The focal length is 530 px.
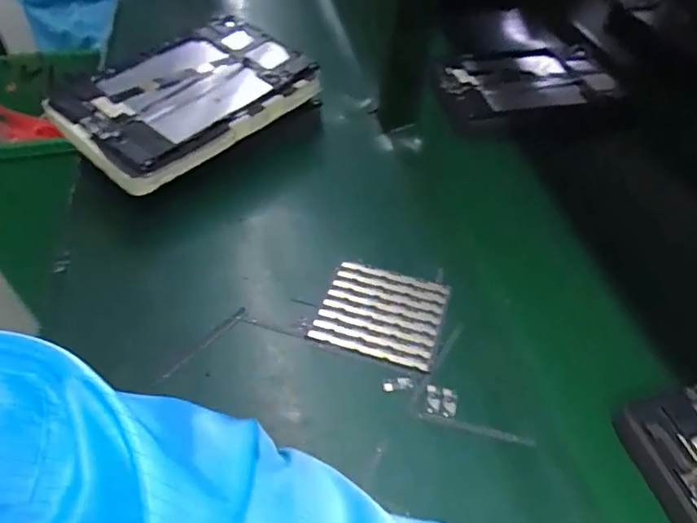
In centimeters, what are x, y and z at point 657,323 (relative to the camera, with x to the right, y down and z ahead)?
(63.7, 12.8, 110.2)

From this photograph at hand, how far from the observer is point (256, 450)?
272 mm

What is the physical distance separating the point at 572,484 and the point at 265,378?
0.234 m

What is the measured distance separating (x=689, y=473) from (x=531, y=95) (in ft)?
1.672

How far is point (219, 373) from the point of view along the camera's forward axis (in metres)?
0.425

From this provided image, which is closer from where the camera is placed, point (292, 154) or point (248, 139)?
point (248, 139)

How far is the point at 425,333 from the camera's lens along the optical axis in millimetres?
455

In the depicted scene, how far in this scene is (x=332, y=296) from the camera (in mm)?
480

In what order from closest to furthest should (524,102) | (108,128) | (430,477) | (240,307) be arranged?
(430,477) → (240,307) → (108,128) → (524,102)

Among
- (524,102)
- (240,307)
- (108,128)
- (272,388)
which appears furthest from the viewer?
(524,102)

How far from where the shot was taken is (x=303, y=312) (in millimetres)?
471

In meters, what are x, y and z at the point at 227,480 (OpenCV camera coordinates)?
(-0.054, 0.098, 0.240)

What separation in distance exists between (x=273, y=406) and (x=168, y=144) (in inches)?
11.18

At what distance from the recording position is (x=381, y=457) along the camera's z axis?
1.255 feet

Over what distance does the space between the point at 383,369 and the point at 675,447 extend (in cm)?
21.4

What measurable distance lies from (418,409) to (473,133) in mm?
412

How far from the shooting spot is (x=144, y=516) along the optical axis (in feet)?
0.691

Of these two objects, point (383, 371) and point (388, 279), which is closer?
point (383, 371)

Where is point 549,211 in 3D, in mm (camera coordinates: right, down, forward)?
(342, -85, 910)

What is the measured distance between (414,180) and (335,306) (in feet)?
1.007

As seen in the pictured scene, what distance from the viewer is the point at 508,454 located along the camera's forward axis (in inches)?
15.08

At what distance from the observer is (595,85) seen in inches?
28.68

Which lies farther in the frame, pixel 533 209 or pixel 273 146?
pixel 533 209
